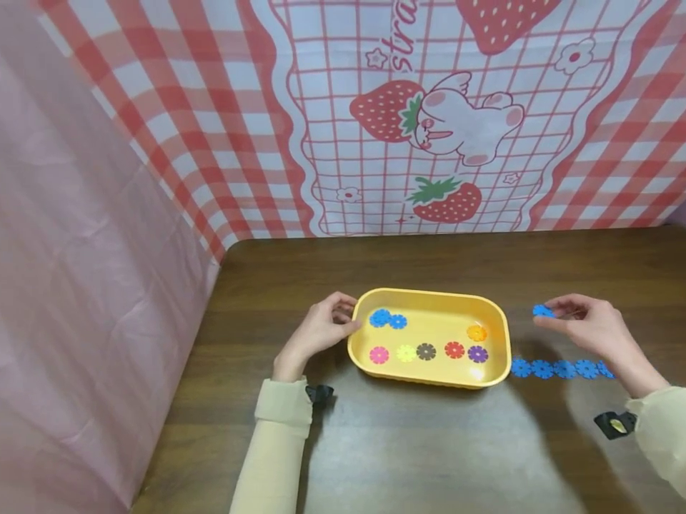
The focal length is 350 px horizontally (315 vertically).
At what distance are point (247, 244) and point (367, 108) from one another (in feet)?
1.452

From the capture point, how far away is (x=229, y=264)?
2.422ft

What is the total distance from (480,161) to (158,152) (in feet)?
1.664

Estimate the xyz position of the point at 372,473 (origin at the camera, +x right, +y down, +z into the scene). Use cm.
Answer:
(4.1, 32.9, 47.4)

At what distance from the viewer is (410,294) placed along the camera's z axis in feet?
2.048

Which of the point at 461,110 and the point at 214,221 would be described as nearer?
the point at 461,110

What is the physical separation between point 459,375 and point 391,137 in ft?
1.402

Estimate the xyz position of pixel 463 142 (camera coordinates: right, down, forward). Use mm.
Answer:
(187, -196, 528)

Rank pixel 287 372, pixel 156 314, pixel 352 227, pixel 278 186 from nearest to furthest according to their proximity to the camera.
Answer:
pixel 287 372 → pixel 156 314 → pixel 278 186 → pixel 352 227

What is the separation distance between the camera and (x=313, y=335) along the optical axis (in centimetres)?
49.6

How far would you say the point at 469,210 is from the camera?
2.224 ft

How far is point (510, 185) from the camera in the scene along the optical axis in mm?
612

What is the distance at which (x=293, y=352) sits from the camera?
48.3cm

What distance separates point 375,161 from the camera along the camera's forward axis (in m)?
0.575

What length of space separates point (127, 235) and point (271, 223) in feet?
1.054

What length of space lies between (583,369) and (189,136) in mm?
752

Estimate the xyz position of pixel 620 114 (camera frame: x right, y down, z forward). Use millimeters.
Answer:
(416, -238, 500)

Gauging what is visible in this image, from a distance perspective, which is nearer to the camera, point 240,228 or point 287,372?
point 287,372

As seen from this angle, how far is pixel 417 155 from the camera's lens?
559 millimetres

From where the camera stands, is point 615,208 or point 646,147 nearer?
point 646,147

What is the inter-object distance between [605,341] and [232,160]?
615 millimetres

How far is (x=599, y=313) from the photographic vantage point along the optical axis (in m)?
0.422

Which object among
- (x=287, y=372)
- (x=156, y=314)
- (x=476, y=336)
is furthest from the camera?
(x=476, y=336)
